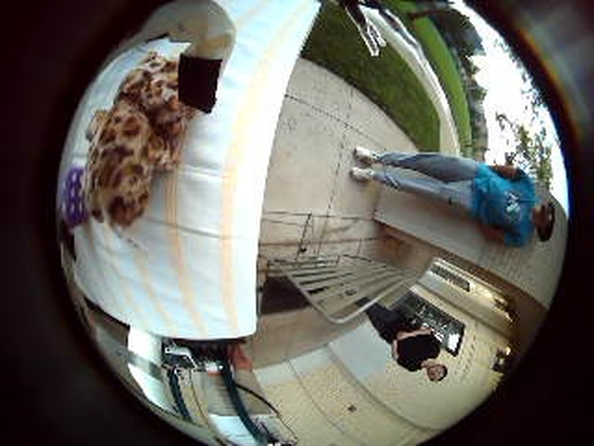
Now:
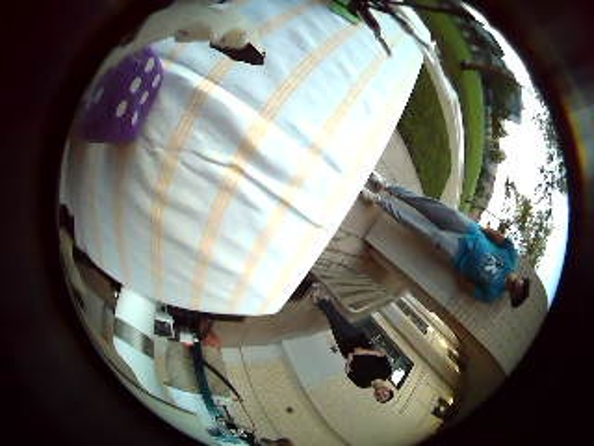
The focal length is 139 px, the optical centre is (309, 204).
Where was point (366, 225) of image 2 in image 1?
[370, 205]
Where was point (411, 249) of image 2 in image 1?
[424, 214]
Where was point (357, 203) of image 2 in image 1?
[351, 185]
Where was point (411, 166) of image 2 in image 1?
[396, 129]
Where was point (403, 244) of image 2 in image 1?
[414, 211]
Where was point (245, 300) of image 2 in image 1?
[209, 323]
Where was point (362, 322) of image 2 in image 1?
[402, 300]
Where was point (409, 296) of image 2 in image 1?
[441, 260]
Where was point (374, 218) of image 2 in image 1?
[375, 195]
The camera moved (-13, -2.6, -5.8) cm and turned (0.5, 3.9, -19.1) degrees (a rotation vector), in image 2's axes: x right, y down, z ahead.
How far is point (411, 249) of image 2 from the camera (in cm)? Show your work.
Same point in image 1: (424, 214)
Lens distortion: too large to triangulate
Estimated depth ≈ 113.0 cm
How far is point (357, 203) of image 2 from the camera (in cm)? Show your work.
Same point in image 1: (351, 185)
Lens distortion: small
With the camera's turn undone = (351, 185) rotated by (-0.5, -3.9, 19.1) degrees = (345, 200)
Parallax in x = 345 − 357 = -12 px
Pixels from centre = 345 − 309 = 36 px
Depth = (focal length × move right − pixels from centre × move ahead) ÷ parallax = (139 × (-13) − 36 × (-5.8)) ÷ (-12) = (-1807 − (-208.8)) ÷ (-12) = -1598.2 ÷ (-12) = 133.2 cm
